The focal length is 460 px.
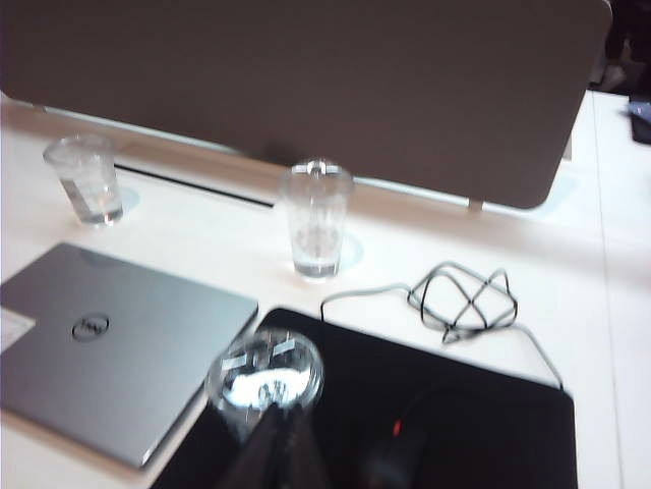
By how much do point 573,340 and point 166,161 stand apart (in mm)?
756

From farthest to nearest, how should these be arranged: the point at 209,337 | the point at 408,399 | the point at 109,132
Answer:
the point at 109,132
the point at 209,337
the point at 408,399

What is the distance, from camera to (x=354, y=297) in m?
0.617

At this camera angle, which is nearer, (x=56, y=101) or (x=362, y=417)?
(x=362, y=417)

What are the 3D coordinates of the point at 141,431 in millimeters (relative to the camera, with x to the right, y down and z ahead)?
(-181, 179, 443)

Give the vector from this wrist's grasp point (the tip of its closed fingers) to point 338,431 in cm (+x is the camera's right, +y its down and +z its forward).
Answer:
(1.6, 15.0, 36.5)

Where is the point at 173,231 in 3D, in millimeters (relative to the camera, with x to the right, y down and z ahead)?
(-248, -18, 726)

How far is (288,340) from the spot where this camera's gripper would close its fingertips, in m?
0.326

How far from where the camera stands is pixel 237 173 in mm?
873

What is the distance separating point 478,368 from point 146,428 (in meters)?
0.354

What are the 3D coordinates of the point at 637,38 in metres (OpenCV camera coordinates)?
(1.959, -1.310, 2.954)

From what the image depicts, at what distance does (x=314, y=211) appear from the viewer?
554mm

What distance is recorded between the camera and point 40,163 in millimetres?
892

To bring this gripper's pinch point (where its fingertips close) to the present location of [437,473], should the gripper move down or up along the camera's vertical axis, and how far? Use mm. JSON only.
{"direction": "down", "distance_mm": 175}

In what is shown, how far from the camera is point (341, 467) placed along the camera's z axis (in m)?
0.432

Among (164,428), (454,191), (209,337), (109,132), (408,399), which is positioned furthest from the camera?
(109,132)

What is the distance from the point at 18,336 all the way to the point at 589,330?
0.680m

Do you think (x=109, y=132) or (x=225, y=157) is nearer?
(x=225, y=157)

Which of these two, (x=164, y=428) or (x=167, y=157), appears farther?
(x=167, y=157)

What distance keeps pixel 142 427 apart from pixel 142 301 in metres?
0.177

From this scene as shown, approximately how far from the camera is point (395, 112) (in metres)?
0.728

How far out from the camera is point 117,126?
1023mm

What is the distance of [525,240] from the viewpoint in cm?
72.2

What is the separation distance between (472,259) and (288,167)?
15.54 inches

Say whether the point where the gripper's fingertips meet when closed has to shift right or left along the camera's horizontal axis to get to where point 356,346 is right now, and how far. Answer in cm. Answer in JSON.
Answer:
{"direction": "right", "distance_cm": 3.9}

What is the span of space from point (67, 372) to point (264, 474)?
0.501 metres

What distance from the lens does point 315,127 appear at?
2.644 feet
